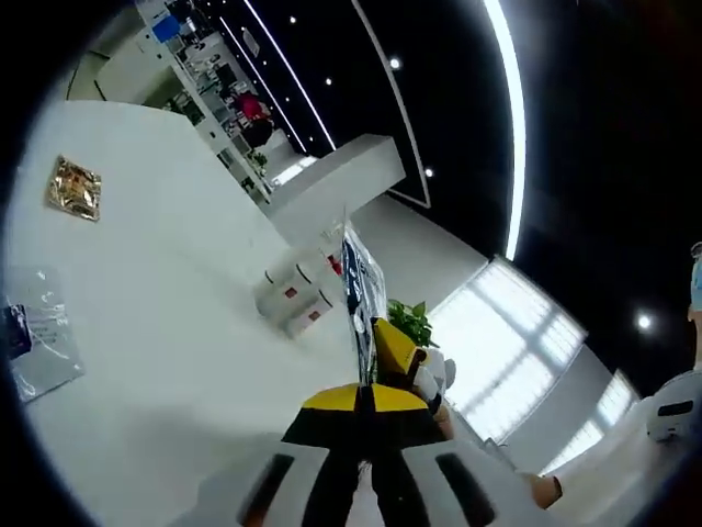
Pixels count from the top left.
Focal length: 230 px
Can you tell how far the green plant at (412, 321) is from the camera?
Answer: Around 1.15 m.
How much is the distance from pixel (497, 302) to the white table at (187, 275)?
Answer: Around 2.84 m.
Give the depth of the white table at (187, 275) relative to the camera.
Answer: Around 0.18 m.
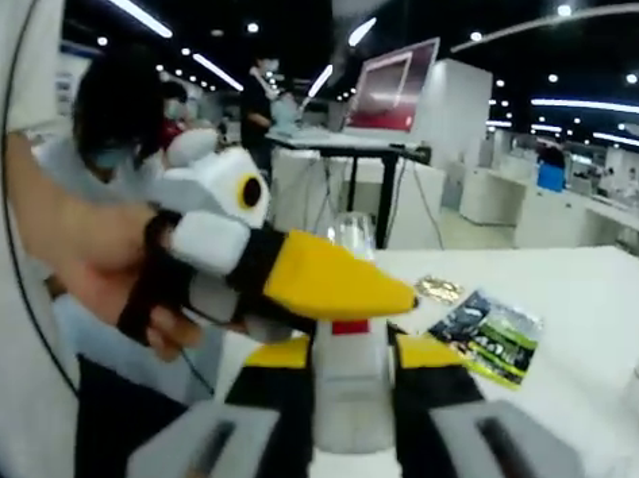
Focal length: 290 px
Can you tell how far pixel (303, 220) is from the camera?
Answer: Around 1.79 m.
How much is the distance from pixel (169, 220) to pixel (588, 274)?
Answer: Around 0.72 m.
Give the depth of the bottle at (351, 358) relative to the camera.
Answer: Around 0.09 m.
